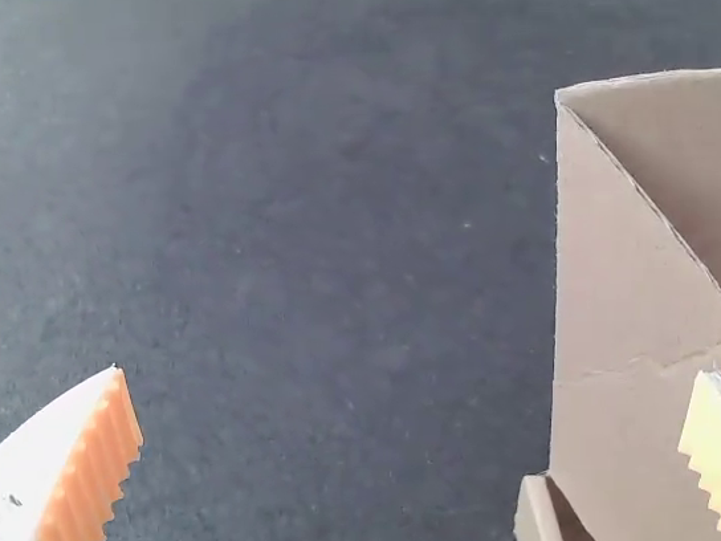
[request] How much more remote from the camera is the surface at (448, 167) than the surface at (362, 479)?
[reply] Approx. 88 mm
[request] How much more remote from the camera is the surface at (28, 200) than the surface at (85, 313)?
[reply] Approx. 57 mm
[request] How much more remote from the camera is the surface at (243, 216) than the surface at (533, 415)?
[reply] Approx. 83 mm
[request] distance camera the surface at (530, 118)
[reply] Approx. 399 mm
[request] For the log: distance between the surface at (362, 479) and the surface at (448, 167)?
[reply] Approx. 174 mm
[request] Give an estimate of the distance between the surface at (28, 200) and the surface at (243, 216).
[reply] Approx. 159 mm
